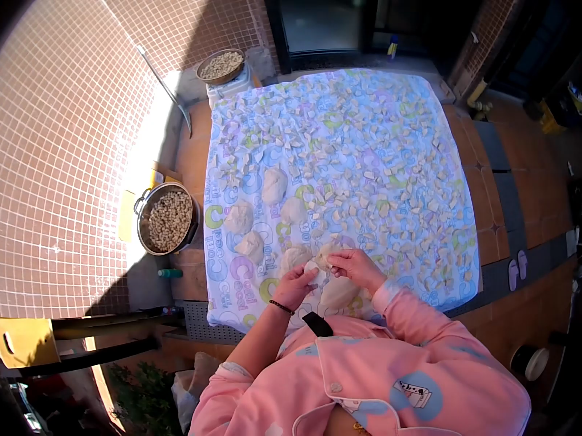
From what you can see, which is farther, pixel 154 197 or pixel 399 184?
pixel 154 197

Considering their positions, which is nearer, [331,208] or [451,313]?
[331,208]

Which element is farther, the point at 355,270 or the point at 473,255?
the point at 473,255

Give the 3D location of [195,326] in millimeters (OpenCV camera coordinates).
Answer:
(-662, 746, 1318)

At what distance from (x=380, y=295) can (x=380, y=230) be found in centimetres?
23.8

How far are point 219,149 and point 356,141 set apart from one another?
1.543 ft

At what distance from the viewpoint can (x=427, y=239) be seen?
0.567 metres

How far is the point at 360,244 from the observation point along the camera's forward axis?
0.602 meters

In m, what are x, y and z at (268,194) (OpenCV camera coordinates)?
(-0.067, -0.070, 0.666)

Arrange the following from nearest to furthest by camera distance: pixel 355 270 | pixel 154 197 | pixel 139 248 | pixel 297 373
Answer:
pixel 297 373
pixel 355 270
pixel 154 197
pixel 139 248

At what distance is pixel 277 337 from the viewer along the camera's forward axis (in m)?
0.407

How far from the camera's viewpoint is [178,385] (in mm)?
741

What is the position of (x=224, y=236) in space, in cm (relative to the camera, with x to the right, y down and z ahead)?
(-20.3, 5.5, 66.7)

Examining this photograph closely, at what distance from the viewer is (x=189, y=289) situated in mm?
1406

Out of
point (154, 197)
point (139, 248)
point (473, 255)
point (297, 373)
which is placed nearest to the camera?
point (297, 373)

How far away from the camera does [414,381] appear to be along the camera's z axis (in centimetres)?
18.0

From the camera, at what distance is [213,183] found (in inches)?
28.16

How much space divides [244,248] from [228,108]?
1.804 feet

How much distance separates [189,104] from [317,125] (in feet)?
5.390

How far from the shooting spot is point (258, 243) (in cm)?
63.5

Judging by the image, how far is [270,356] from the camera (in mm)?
385

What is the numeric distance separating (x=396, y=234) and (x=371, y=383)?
464 millimetres

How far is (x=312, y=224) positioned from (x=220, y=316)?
39.4cm
